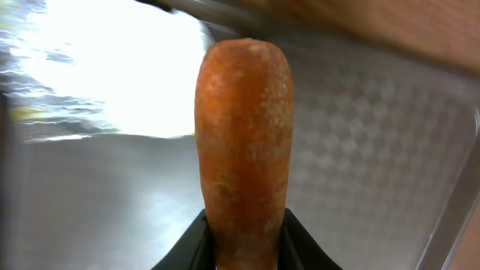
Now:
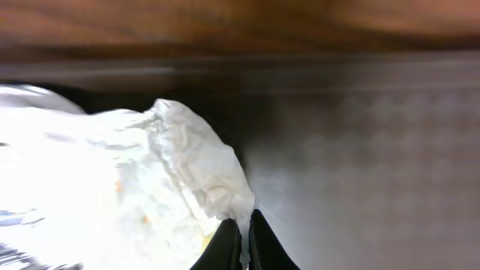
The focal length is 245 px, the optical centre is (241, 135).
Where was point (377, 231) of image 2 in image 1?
[308, 157]
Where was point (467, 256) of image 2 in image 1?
[358, 190]
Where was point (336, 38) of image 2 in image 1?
[314, 23]
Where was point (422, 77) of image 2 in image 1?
[358, 63]
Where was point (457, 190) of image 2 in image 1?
[362, 143]
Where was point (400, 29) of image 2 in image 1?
[353, 30]
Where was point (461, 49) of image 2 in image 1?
[383, 54]
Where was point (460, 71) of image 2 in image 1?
[380, 67]
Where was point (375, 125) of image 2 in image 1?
[324, 85]
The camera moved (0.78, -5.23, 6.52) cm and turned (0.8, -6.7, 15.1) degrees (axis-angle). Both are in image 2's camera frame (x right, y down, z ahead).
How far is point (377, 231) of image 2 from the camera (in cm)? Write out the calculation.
Match in image 1: (308, 157)
Lens distortion: small
With the camera's turn undone = (308, 157) rotated by (-0.8, 6.7, -15.1) degrees = (344, 139)
Parallax in y = 139 − 231 = -92 px
Pixels from centre = 139 − 135 = 4 px
Depth = (focal length × move down − pixels from centre × move ahead) / parallax = (245 × (-5.23) − 4 × 6.52) / (-92) = (-1281.35 − 26.08) / (-92) = -1307.43 / (-92) = 14.2 cm
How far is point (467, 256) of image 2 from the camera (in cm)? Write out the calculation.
Match in image 1: (358, 190)
Lens distortion: small
With the camera's turn undone = (358, 190) rotated by (-0.8, 6.7, -15.1) degrees = (407, 159)
Parallax in y = 159 − 256 = -97 px
Pixels from centre = 159 − 135 = 24 px
Depth = (focal length × move down − pixels from centre × move ahead) / parallax = (245 × (-5.23) − 24 × 6.52) / (-97) = (-1281.35 − 156.48) / (-97) = -1437.83 / (-97) = 14.8 cm
